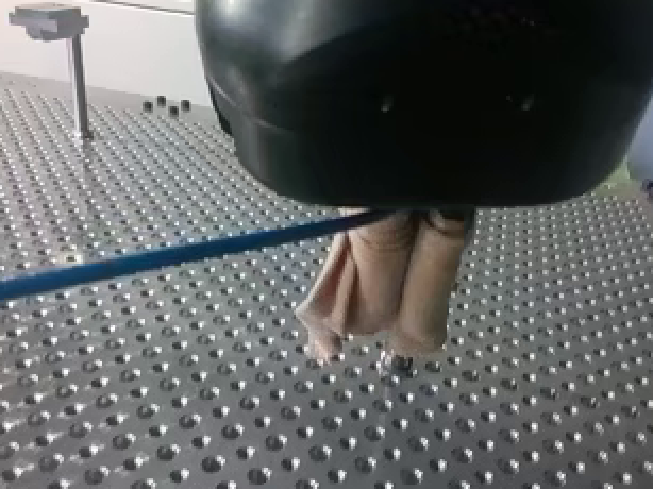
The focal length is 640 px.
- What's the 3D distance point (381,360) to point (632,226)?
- 12.7 in
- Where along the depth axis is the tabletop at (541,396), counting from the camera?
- 12.8 in
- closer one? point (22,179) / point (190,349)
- point (190,349)
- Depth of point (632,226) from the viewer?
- 21.6 in
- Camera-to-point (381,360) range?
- 13.4 in
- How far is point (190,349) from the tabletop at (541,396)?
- 7.2 in
